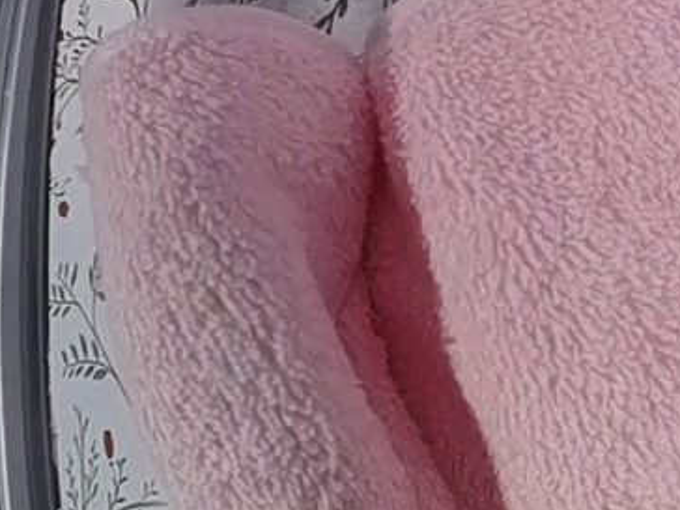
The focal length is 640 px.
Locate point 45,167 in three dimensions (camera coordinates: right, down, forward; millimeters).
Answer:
(-115, -36, 231)

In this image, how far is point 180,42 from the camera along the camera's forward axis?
8.7 centimetres

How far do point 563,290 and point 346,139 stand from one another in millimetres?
38

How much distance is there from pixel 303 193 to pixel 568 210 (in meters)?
0.036

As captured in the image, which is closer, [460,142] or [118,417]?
[460,142]

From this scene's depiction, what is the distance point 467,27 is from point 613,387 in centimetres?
5.2

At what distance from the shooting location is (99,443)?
0.579 ft

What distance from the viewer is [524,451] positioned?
76 millimetres

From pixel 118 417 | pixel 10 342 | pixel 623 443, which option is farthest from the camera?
pixel 10 342

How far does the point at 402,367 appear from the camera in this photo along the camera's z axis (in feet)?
0.307

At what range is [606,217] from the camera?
75mm

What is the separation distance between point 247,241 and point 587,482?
5.2cm

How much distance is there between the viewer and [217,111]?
0.085 metres

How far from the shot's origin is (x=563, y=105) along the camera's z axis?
7.9 cm

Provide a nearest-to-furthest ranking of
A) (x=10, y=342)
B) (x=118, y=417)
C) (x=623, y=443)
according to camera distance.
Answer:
1. (x=623, y=443)
2. (x=118, y=417)
3. (x=10, y=342)

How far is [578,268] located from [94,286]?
156 millimetres

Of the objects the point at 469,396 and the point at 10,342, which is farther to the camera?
the point at 10,342

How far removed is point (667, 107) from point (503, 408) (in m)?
0.045

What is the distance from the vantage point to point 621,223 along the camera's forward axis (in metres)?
0.074

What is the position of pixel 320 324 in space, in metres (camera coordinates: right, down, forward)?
(-0.003, 0.009, 0.082)

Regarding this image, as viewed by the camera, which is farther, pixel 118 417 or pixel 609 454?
pixel 118 417

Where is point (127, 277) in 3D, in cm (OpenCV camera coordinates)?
(-2.8, 0.3, 8.2)

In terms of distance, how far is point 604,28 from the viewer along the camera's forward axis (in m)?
0.078
